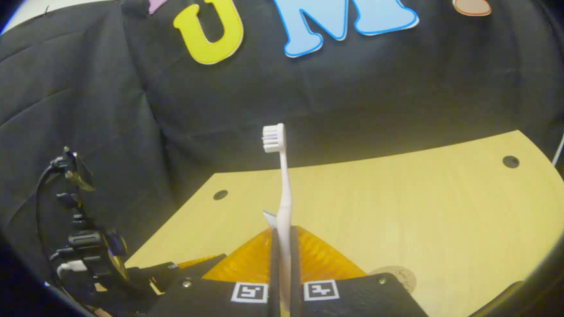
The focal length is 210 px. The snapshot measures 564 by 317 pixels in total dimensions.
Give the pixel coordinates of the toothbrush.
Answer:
[282, 205]

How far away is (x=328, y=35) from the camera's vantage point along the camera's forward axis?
41.0 cm

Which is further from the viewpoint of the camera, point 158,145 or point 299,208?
point 158,145

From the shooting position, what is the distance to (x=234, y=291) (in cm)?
6.7

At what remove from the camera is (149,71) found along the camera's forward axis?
0.761m

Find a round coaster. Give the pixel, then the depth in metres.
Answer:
(408, 279), 0.214 metres

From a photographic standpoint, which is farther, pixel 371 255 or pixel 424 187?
pixel 424 187

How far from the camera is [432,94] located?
38.0 cm

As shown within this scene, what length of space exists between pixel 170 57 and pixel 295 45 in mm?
555

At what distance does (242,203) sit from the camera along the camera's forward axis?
56.6 centimetres

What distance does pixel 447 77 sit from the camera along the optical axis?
0.336m

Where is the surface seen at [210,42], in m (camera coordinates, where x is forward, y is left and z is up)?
(0.570, 0.244, 0.436)

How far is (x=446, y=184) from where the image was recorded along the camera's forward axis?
342 mm

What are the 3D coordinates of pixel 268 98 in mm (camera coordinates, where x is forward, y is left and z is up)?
(596, 40, 203)

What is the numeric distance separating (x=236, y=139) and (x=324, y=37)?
1.622 ft

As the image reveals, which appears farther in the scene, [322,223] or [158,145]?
[158,145]

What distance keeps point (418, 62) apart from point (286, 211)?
0.466 m

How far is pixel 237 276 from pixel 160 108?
101.1cm

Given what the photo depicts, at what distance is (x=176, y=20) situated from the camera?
562 millimetres
